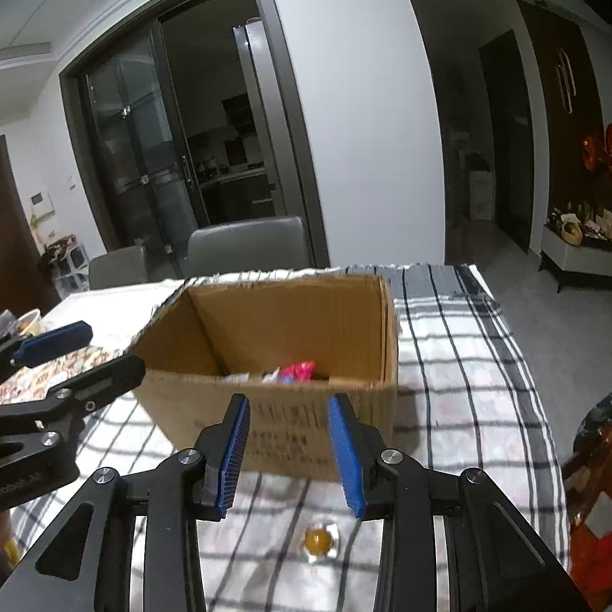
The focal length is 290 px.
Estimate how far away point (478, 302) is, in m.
0.44
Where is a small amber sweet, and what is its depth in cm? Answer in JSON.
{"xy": [317, 542], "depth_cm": 20.1}
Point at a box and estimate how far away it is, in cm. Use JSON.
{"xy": [338, 322], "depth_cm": 31.5}
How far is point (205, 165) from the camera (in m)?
3.37
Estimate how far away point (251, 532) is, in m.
0.23
